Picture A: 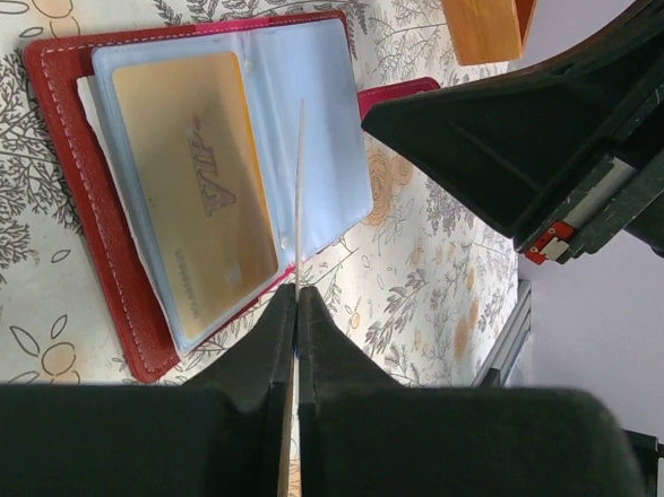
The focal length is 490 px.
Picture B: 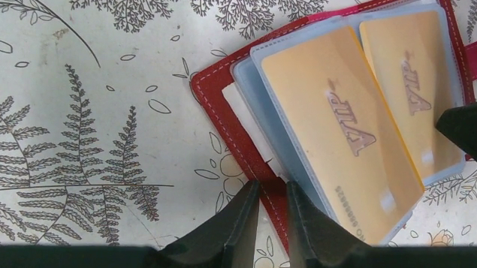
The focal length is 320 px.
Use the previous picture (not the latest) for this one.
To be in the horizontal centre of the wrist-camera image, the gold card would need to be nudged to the right.
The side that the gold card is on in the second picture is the right.
